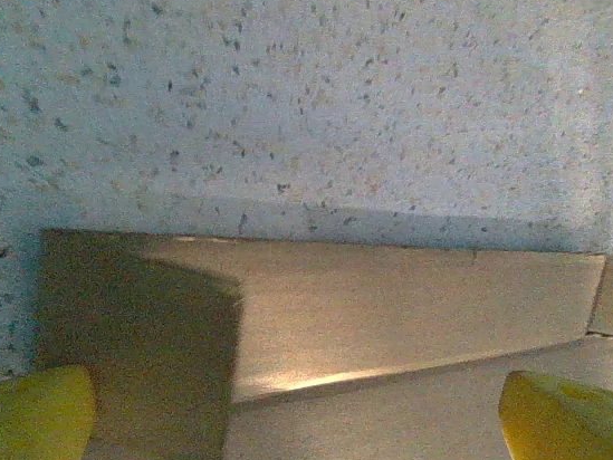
- Is the spot at pixel (131,132) less than 30 cm out from the lens?
- Yes
- Depth difference? the spot at pixel (383,1) vs. the spot at pixel (260,157).
- 3.0 cm
- The spot at pixel (76,198) is how far from the camera?
- 10.7 cm
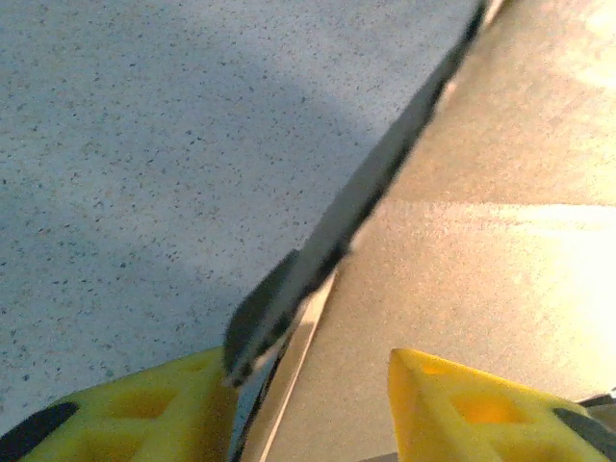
- Is the spot at pixel (73,307) less than 40 cm out from the lens?
- Yes
- The spot at pixel (157,156) is how far from the camera?
- 26.5 cm
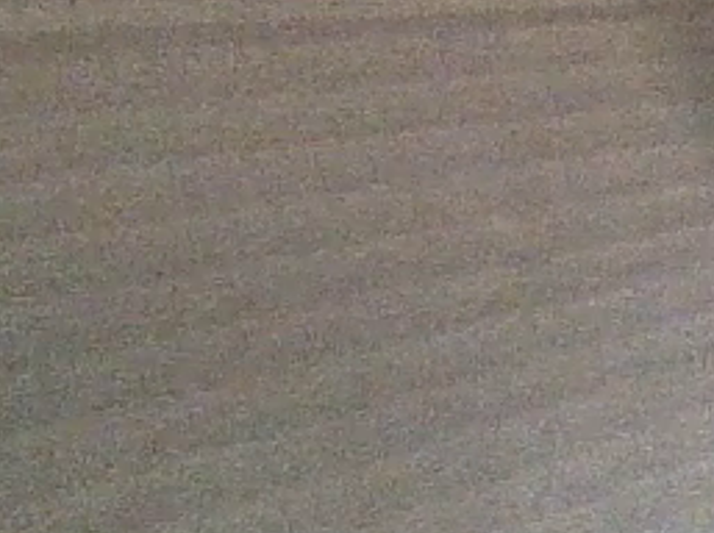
- Is the spot at pixel (6,154) less than 20 cm out from the lens?
- Yes
- The spot at pixel (451,134) is how far from the camera?
- 14.6 cm
